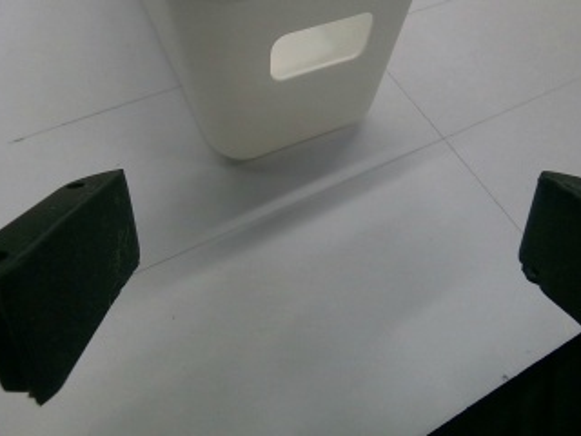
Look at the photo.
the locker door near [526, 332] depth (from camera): locker door not found
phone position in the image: not in this picture
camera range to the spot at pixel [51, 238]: 6.3 cm
